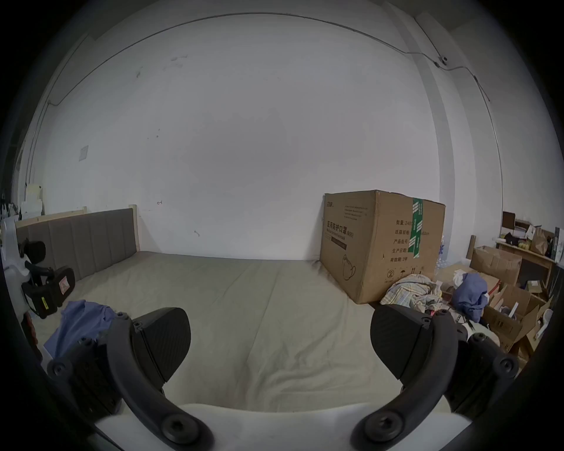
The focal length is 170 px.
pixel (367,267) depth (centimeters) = 62.3
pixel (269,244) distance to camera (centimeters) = 119.4
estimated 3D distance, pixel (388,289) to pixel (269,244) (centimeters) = 82.3
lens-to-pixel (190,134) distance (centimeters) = 101.4
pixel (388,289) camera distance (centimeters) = 62.1
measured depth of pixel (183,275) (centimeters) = 79.1
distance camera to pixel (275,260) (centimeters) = 118.3
